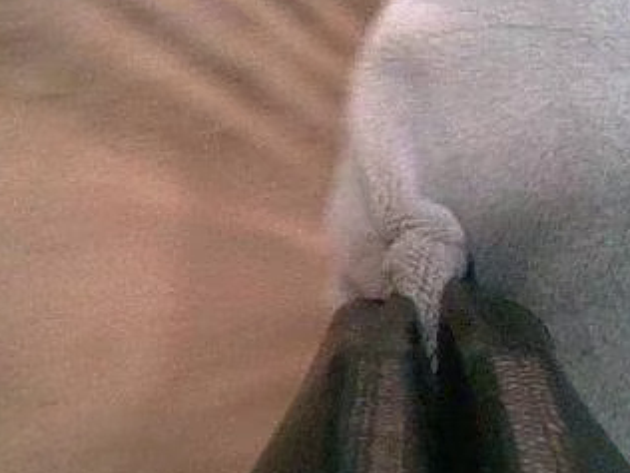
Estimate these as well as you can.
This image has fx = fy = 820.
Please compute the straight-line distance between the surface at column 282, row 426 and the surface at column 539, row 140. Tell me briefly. 5.4 centimeters
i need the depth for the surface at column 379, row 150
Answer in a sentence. That's 10.2 centimeters.
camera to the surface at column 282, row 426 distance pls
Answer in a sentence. The camera is 7.3 centimeters from the surface at column 282, row 426.
